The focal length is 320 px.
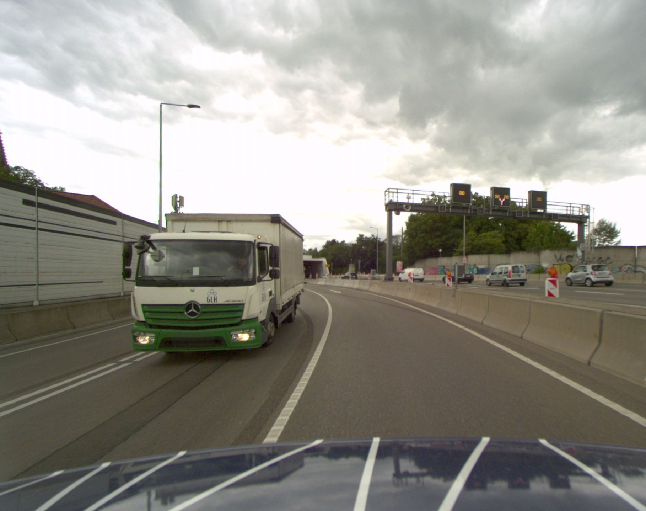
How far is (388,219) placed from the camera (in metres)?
23.4

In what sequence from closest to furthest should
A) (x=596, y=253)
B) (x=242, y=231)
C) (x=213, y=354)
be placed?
(x=213, y=354), (x=242, y=231), (x=596, y=253)

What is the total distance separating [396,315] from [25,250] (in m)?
13.0

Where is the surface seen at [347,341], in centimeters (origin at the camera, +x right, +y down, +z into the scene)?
(65, 212, 791)

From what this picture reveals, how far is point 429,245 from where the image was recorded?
64.5m

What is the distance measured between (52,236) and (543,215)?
1178 inches

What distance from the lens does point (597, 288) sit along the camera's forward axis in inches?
736

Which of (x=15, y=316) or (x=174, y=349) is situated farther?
(x=15, y=316)

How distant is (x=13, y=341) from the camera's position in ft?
35.0

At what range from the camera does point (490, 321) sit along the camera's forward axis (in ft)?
25.5

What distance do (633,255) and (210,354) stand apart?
1547 inches

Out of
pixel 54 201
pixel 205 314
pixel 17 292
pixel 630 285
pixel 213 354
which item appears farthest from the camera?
pixel 630 285

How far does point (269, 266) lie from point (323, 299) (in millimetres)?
14040

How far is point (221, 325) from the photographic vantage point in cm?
621

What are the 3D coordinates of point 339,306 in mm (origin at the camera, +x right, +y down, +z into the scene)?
(904, 2530, 15940)

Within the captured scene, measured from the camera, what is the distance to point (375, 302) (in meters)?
16.7

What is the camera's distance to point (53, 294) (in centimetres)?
1404

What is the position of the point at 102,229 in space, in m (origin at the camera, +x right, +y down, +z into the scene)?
(-9.85, -1.13, 16.98)

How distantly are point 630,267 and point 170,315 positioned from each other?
1557 inches

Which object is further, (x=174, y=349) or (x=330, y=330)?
(x=330, y=330)

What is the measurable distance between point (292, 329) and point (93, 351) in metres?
4.98

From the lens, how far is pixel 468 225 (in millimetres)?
53890

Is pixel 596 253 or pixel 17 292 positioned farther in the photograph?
pixel 596 253
